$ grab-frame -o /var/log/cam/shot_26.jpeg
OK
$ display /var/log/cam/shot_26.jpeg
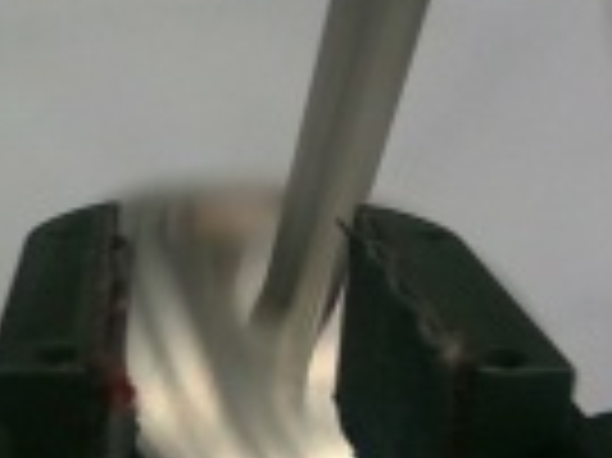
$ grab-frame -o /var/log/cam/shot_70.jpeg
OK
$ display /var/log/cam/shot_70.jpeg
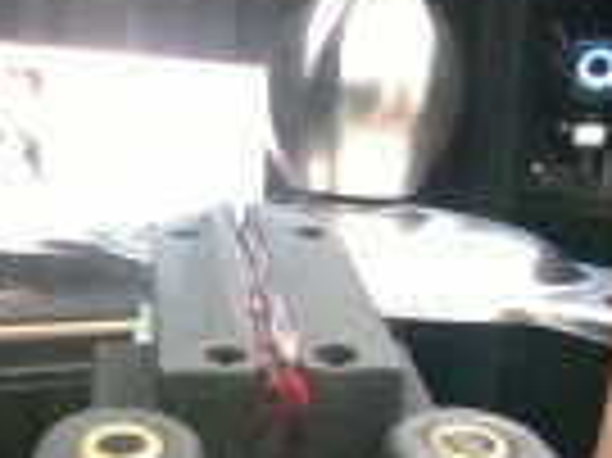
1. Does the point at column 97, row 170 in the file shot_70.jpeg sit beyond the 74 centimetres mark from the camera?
Yes.
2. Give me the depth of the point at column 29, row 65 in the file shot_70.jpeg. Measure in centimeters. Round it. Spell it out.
One hundred sixty-three centimetres.
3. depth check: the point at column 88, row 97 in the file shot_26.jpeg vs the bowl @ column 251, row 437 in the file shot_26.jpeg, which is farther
The point at column 88, row 97 in the file shot_26.jpeg.
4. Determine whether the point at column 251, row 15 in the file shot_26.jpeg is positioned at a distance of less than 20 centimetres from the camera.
No.
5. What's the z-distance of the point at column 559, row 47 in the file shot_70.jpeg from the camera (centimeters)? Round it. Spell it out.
One hundred fifty-six centimetres.
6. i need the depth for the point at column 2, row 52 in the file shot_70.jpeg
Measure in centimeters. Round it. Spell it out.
One hundred sixty centimetres.
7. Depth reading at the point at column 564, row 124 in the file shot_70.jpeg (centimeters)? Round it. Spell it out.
One hundred fifty-six centimetres.
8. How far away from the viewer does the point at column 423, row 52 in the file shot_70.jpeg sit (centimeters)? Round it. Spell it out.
Fifteen centimetres.
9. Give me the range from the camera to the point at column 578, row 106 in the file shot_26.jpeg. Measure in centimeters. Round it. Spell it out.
Forty centimetres.
